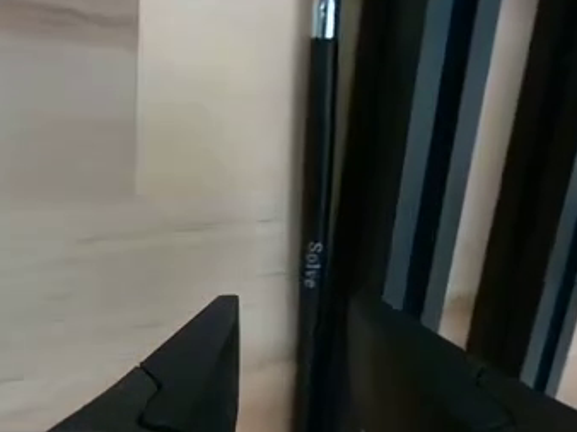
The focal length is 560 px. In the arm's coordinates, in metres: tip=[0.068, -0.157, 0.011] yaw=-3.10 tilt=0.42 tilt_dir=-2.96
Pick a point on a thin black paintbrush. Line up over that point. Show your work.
Thin black paintbrush: at (318, 159)
Where the gripper would land: (255, 282)
Offset right in the picture ≈ 0.013 m
Offset up in the picture ≈ 0.028 m
Picture right, in the arm's axes = (cos(yaw), sin(yaw)) = (cos(-3.10), sin(-3.10)) = (-0.999, -0.042)
Picture up, in the arm's axes = (-sin(yaw), cos(yaw)) = (0.042, -0.999)
Move = offset right · picture right + offset up · picture up = 0.013 · (-0.999, -0.042) + 0.028 · (0.042, -0.999) = (-0.012, -0.029) m
Target = tip + move = (0.068, -0.157) + (-0.012, -0.029) = (0.056, -0.186) m
Distance to move = √((-0.012)² + (-0.029)²) = 0.031 m
Lined up before the move (within 0.02 m)? 0.031 ≥ 0.02, so no
